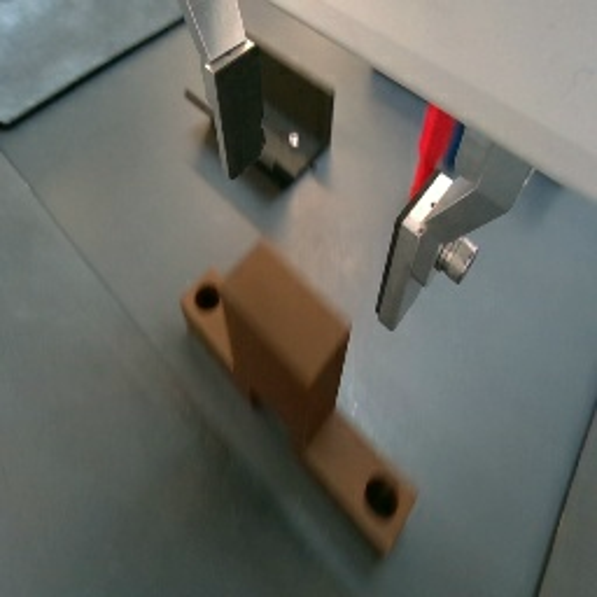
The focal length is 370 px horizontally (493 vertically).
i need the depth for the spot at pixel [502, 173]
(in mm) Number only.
88
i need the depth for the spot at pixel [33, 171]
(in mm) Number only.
360
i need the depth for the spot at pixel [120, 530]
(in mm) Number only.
162
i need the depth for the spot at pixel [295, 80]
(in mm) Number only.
356
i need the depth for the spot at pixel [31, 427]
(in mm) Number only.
175
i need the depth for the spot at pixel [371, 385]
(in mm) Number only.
265
